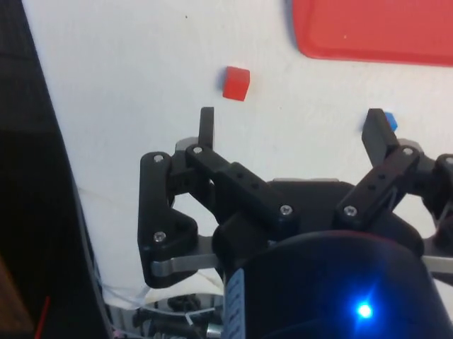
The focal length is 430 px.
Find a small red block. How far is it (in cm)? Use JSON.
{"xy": [236, 83], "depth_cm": 52.7}
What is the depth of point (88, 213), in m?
0.720
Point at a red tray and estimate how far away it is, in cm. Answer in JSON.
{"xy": [375, 27], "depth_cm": 50.1}
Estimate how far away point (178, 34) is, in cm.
51.2
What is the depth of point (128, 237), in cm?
76.2
